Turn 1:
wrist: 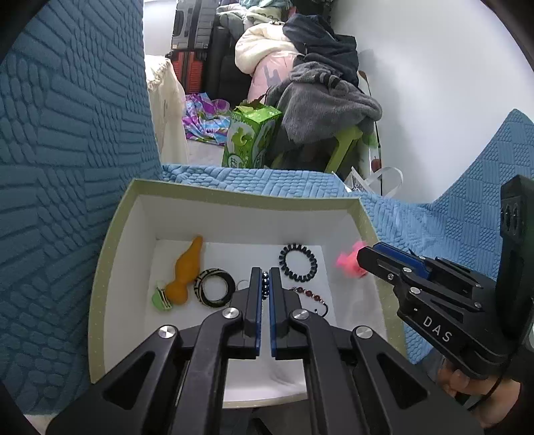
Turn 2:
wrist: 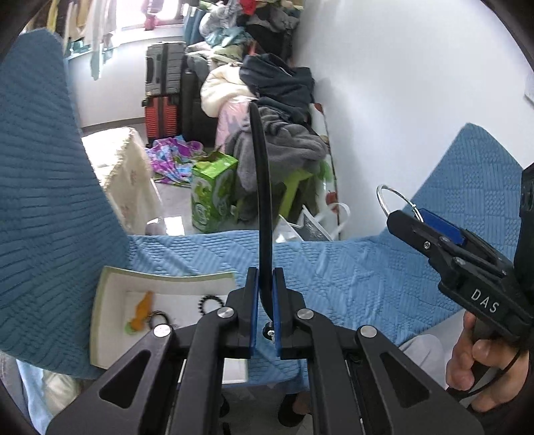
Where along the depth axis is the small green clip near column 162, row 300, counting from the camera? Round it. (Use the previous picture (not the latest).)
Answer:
About 19 cm.
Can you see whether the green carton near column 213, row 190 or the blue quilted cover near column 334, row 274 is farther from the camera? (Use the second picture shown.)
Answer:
The green carton.
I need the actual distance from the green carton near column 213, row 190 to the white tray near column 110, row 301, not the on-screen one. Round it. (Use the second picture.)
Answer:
About 59 cm.
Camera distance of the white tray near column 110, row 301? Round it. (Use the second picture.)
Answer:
About 27 cm.
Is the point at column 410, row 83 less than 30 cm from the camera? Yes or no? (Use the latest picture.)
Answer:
No.
